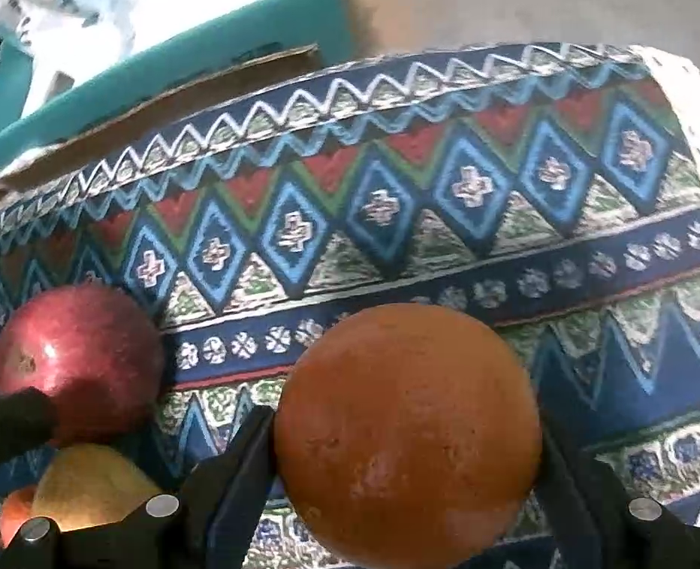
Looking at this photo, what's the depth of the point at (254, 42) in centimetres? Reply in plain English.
About 29.8 cm from the camera.

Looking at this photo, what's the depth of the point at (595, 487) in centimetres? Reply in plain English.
About 7.4 cm from the camera.

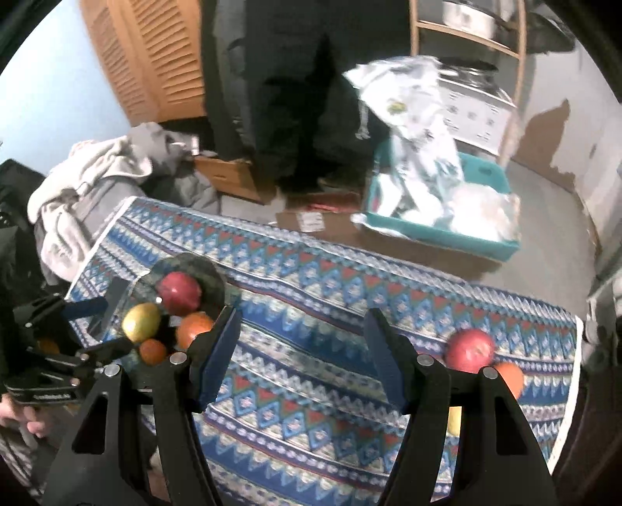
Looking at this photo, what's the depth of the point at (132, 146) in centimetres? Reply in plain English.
About 57.4 cm from the camera.

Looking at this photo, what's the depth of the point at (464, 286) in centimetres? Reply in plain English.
About 29.6 cm from the camera.

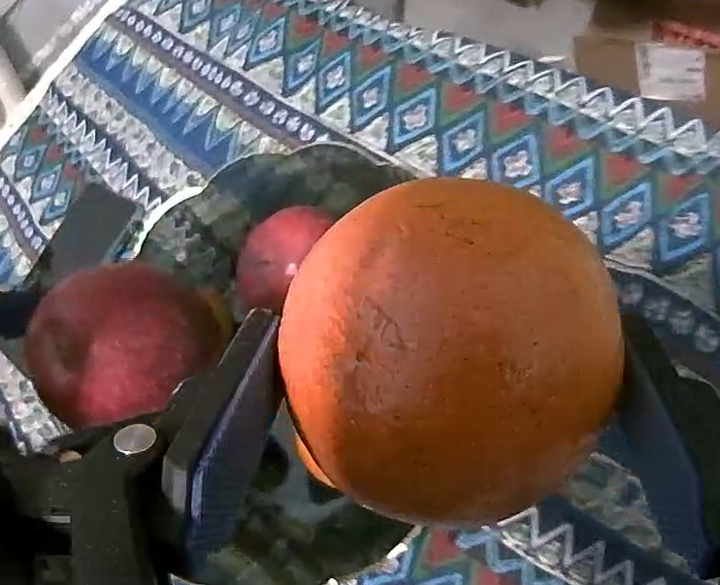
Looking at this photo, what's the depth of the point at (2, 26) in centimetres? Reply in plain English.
About 47.8 cm from the camera.

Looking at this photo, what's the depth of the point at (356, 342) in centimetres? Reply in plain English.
About 9.4 cm from the camera.

